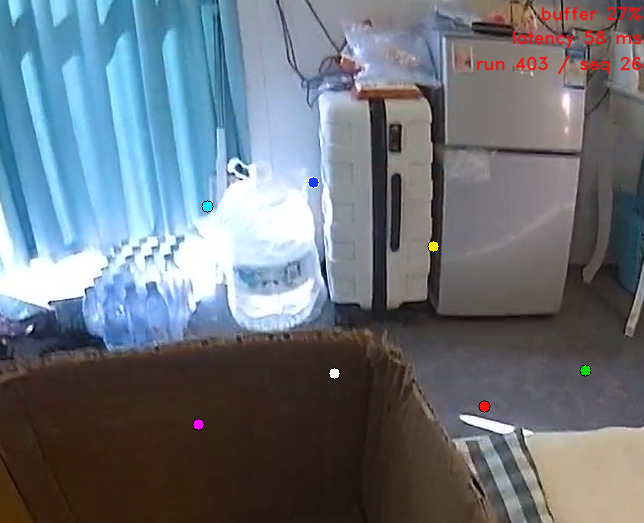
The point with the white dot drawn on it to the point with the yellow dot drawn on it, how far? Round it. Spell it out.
one hundred forty-two centimetres
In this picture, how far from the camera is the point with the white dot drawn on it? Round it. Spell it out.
twenty-nine centimetres
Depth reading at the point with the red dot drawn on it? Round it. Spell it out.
one hundred forty centimetres
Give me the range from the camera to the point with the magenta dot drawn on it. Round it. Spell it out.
thirty centimetres
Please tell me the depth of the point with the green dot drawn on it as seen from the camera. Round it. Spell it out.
one hundred fifty-two centimetres
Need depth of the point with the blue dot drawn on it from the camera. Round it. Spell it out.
one hundred seventy-eight centimetres
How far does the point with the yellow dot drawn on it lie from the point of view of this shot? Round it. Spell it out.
one hundred sixty-seven centimetres
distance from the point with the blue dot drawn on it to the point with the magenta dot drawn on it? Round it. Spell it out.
one hundred fifty-two centimetres
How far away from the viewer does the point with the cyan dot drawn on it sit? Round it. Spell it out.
two hundred six centimetres
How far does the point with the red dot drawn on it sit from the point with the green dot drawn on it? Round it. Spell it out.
thirty-five centimetres
